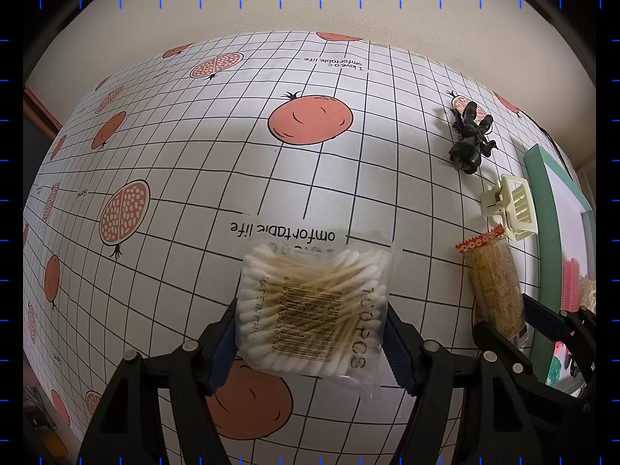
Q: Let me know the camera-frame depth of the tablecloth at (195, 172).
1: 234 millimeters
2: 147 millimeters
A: 2
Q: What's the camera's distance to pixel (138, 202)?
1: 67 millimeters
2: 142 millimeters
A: 2
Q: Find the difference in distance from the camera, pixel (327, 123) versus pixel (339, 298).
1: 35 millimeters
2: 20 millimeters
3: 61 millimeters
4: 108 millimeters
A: 3
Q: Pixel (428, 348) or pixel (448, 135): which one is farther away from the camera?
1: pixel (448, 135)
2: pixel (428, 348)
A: 1
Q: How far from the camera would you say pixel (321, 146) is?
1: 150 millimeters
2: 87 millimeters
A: 1
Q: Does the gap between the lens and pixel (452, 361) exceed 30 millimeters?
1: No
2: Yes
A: 2
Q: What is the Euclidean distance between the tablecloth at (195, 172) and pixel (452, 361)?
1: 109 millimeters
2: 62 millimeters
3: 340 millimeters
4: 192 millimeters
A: 4
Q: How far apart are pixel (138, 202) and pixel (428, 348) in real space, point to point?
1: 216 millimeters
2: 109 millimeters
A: 1
